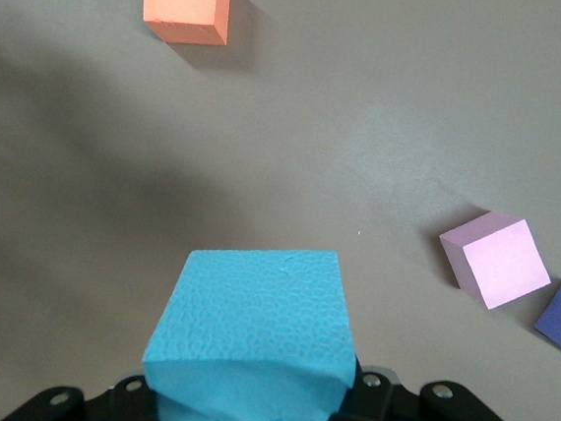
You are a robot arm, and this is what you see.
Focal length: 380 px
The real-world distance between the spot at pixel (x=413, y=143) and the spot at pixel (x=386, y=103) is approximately 1.9 inches.
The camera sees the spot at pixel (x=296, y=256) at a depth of 6.1 inches.
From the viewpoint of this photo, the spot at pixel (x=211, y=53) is 14.7 inches away.
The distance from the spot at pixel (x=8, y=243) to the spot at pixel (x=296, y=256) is 15.2 inches.
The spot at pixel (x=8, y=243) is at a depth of 15.9 inches.
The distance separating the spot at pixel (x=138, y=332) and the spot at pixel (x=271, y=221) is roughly 7.4 inches.
